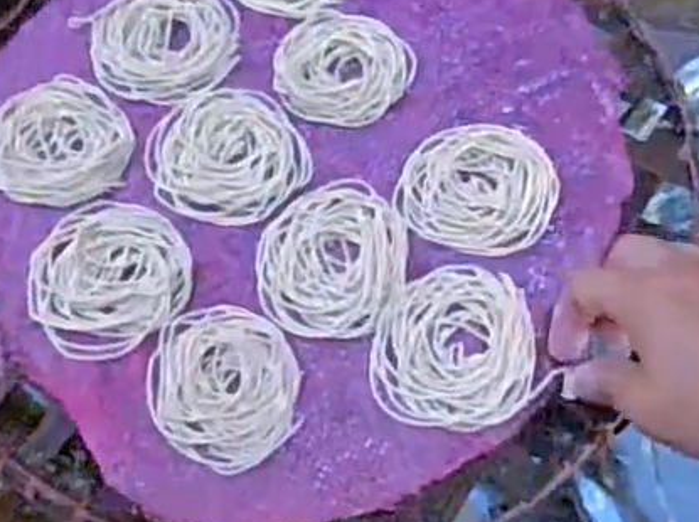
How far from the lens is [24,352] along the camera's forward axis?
0.448 meters

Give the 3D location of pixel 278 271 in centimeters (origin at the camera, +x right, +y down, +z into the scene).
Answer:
(-3.4, 0.5, 45.7)

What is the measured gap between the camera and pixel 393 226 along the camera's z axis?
0.463m

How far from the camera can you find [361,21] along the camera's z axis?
511 mm

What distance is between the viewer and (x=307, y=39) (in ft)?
1.667

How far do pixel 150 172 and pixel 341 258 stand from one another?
0.109 metres

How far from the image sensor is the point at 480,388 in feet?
1.391

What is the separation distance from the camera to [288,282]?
17.90 inches

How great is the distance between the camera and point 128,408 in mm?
431

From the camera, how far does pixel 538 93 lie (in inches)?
19.27

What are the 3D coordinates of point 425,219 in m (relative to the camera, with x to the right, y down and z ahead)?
(0.037, -0.020, 0.465)

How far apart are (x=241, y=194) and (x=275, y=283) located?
5.3 cm

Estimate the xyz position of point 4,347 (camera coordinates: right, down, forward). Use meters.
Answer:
(-0.162, 0.041, 0.451)

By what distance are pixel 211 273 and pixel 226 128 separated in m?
0.081

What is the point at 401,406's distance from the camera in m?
0.426

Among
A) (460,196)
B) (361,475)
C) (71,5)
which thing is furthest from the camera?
(71,5)

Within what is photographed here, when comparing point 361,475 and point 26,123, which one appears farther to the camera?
point 26,123

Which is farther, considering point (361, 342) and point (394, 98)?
point (394, 98)

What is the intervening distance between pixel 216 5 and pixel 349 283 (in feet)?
0.600

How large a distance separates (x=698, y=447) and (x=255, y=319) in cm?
19.7

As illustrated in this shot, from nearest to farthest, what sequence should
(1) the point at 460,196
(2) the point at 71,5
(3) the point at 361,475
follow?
(3) the point at 361,475
(1) the point at 460,196
(2) the point at 71,5

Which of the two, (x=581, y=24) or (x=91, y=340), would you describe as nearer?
(x=91, y=340)

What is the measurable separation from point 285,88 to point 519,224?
14.2cm
